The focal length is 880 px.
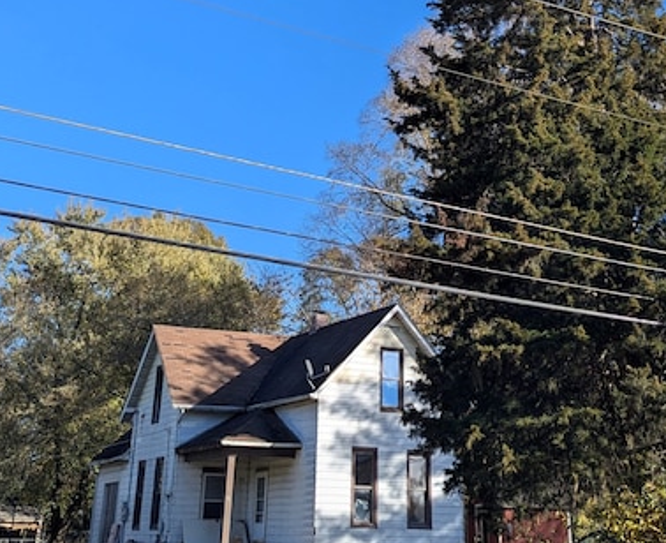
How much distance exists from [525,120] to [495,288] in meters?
2.79

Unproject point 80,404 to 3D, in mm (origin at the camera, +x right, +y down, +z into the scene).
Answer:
(-10505, 5555, 37329)

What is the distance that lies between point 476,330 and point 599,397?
216 centimetres

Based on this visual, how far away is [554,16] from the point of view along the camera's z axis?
50.3 ft

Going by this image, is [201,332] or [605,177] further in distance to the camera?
[201,332]

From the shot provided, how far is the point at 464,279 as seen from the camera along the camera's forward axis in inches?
542

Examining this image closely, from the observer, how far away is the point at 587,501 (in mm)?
13935

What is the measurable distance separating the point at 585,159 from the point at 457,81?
3.39m

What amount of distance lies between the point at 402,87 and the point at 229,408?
14.6m

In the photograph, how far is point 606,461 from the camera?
12.4m

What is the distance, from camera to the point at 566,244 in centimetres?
1259

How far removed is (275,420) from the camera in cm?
2533

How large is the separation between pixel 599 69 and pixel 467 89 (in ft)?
7.49

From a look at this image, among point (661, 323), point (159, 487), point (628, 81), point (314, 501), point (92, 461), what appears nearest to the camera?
point (661, 323)

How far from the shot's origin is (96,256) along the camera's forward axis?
3972 cm

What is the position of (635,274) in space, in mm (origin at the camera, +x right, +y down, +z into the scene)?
(4360, 36, 12448)

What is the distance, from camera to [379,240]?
46.7 feet

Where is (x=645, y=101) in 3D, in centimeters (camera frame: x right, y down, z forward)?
(547, -298, 1512)

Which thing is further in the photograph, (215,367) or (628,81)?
(215,367)

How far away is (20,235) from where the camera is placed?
4039 centimetres

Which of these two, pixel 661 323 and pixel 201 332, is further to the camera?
pixel 201 332

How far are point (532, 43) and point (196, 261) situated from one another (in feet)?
97.1

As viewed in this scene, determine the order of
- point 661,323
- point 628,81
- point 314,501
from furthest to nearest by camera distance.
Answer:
1. point 314,501
2. point 628,81
3. point 661,323
